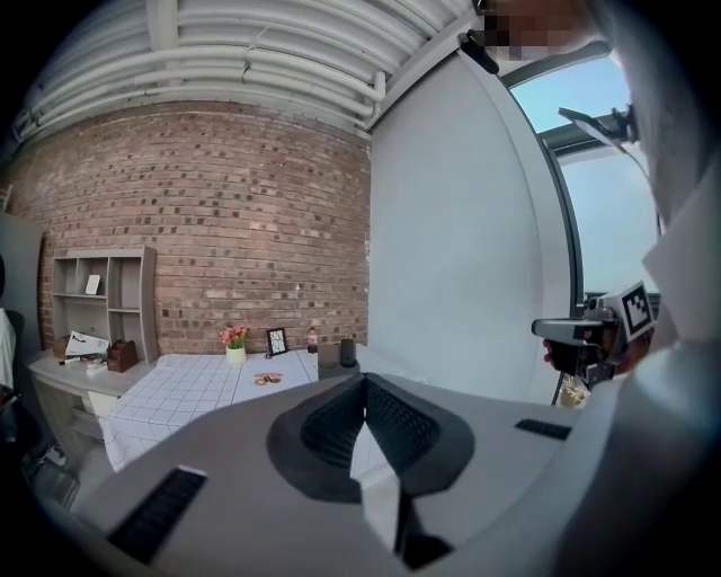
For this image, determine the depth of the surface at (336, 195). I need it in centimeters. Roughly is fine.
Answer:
117 centimeters
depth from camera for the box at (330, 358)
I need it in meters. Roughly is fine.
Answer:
0.66 meters
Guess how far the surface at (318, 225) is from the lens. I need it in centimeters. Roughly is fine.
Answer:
110 centimeters
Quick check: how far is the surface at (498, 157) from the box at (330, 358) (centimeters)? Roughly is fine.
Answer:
113 centimeters
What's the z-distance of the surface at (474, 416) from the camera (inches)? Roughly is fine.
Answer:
2 inches
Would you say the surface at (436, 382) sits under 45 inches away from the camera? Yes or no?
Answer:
Yes
